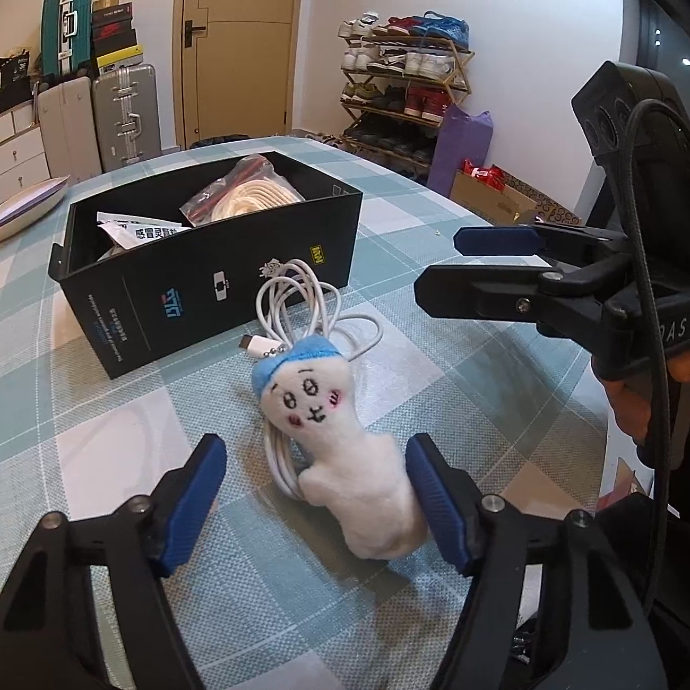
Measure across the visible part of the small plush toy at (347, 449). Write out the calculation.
Physical size ≈ 3.1 cm
Opposite edges: (301, 472), (379, 434)
Size in pixels = √((379 - 301)² + (472 - 434)²) = 87 px
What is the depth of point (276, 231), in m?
0.168
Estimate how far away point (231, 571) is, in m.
0.109
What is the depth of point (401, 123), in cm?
138.8
